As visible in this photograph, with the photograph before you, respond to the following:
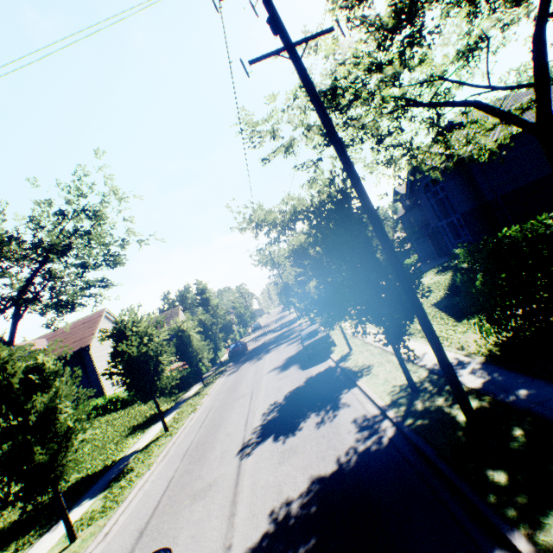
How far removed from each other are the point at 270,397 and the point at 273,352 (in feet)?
39.1

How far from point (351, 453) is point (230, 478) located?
3745 millimetres

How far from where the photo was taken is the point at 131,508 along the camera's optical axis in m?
8.88

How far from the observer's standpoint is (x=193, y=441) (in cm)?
1226

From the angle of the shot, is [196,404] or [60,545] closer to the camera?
[60,545]

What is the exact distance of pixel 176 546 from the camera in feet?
20.5

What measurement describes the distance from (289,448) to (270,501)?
6.42ft

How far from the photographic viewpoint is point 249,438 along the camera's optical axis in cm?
1009

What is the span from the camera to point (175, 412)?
61.6 feet

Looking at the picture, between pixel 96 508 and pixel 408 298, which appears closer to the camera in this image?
pixel 408 298

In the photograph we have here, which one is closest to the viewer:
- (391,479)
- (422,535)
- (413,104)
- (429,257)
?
(422,535)

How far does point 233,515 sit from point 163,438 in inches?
371

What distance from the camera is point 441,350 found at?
548cm

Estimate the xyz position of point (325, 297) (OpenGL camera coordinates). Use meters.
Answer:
(1.45, -0.63, -8.22)

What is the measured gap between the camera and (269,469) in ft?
25.0

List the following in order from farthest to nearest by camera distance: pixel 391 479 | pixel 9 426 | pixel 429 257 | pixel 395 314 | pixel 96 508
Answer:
pixel 429 257, pixel 96 508, pixel 9 426, pixel 395 314, pixel 391 479

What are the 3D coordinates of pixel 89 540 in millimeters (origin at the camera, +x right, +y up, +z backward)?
(-5339, -7533, -7891)

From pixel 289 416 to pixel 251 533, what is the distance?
190 inches

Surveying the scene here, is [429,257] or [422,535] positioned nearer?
[422,535]

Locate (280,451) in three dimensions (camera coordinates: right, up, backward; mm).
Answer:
(116, -5240, -8281)

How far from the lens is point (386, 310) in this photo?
6.99 m

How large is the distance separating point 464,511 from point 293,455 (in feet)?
14.7

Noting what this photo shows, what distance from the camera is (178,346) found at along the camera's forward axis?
73.2 ft
